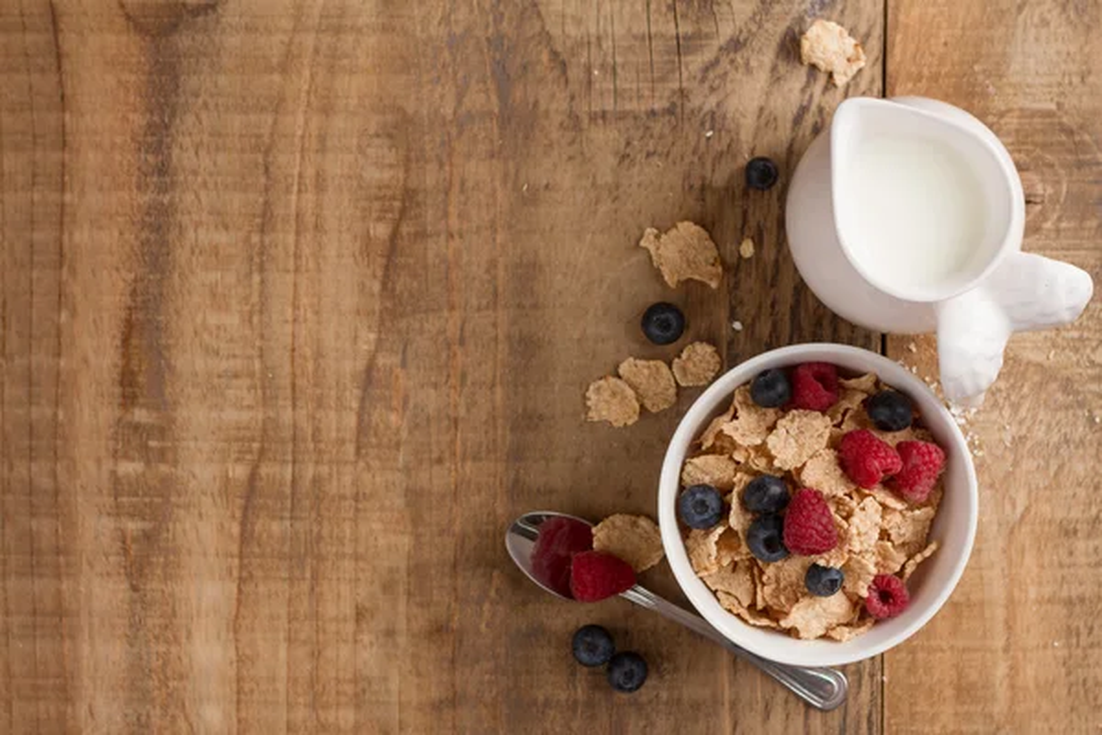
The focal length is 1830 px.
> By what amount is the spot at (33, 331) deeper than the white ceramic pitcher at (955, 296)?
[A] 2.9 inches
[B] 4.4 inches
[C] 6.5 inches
B
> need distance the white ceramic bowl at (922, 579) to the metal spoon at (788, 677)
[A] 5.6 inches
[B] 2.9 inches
B
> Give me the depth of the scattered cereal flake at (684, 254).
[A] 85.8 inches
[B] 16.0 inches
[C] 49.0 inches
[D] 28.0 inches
D
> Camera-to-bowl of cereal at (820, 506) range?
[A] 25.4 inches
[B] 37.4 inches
A
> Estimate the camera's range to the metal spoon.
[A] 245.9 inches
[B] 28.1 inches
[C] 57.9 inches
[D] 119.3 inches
B
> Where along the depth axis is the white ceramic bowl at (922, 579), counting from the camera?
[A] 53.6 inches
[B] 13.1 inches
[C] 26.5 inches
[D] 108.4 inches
C
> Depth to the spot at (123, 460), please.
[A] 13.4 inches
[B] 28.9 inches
B
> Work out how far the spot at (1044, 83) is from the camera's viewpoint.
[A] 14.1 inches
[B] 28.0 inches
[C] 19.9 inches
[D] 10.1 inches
B
